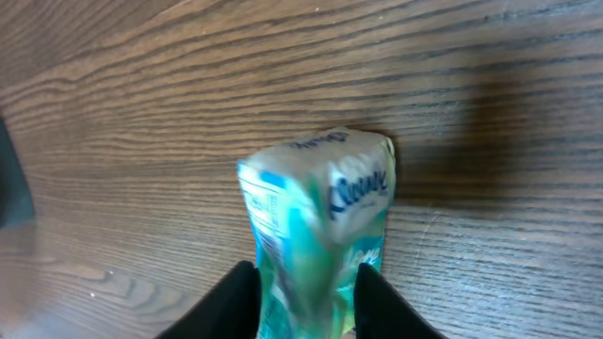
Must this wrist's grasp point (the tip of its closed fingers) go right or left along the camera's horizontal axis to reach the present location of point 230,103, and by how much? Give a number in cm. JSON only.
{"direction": "left", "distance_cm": 3.2}

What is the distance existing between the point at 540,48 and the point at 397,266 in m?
0.088

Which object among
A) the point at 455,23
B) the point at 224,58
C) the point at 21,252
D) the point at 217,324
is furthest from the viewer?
the point at 21,252

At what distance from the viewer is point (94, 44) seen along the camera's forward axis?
0.178 m

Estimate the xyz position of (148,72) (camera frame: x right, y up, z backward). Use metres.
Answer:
(-0.082, 0.052, -0.162)

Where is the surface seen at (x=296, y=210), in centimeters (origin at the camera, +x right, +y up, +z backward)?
(-0.1, -1.0, -7.4)

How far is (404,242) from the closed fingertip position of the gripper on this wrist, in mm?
48

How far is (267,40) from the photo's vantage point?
12.3 cm

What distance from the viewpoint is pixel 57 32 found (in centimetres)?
19.2

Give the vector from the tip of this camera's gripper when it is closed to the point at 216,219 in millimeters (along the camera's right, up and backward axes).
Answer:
(-47, 6, -74)

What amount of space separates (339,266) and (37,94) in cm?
26.6

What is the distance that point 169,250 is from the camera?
0.201 meters

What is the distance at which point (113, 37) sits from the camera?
0.167 metres

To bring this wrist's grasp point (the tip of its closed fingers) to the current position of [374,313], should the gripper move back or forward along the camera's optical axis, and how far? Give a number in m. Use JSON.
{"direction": "back", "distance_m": 0.025}

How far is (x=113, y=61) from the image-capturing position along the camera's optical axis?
17.3 cm

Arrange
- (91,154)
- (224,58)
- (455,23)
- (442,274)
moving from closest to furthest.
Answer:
1. (455,23)
2. (442,274)
3. (224,58)
4. (91,154)

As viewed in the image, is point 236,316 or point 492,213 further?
point 492,213

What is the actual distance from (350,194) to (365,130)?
39 mm

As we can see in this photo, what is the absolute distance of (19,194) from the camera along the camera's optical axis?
0.281 metres

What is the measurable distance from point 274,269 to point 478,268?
0.075 metres

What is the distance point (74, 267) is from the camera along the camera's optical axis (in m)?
0.288

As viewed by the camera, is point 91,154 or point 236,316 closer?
point 236,316

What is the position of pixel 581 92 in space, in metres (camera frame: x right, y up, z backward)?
(0.075, 0.021, -0.082)

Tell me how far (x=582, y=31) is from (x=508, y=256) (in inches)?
2.73

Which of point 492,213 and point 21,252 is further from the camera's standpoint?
point 21,252

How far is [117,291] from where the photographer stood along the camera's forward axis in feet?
0.849
